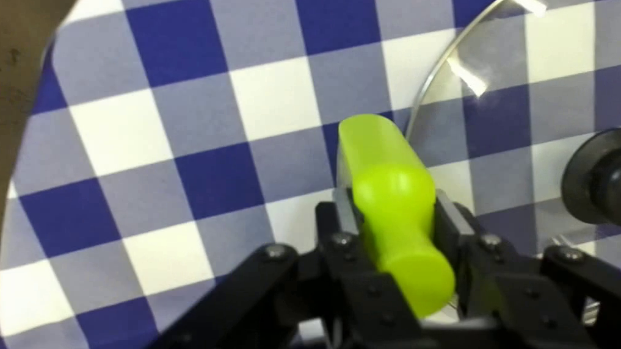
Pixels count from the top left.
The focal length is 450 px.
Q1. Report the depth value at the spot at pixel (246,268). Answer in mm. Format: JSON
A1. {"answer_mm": 113}

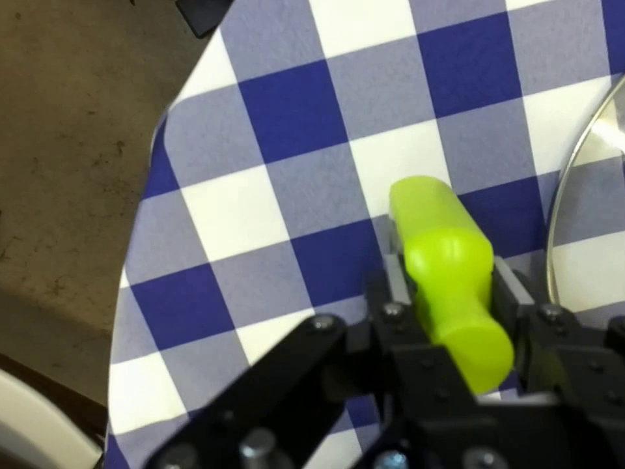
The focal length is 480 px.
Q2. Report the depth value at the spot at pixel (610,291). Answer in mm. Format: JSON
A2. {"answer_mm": 257}

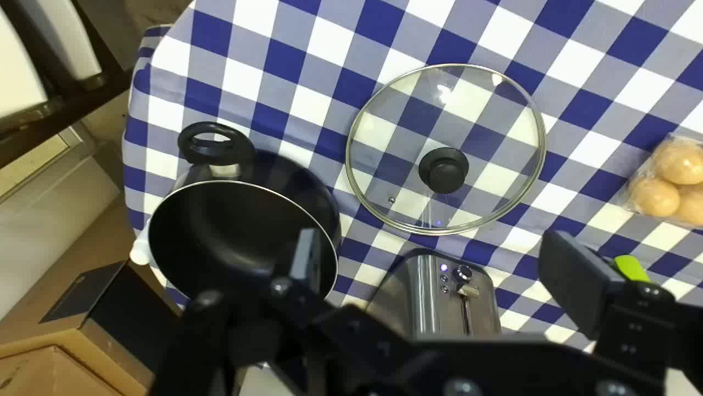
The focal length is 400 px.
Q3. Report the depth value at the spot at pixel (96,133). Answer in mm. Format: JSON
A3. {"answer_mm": 1426}

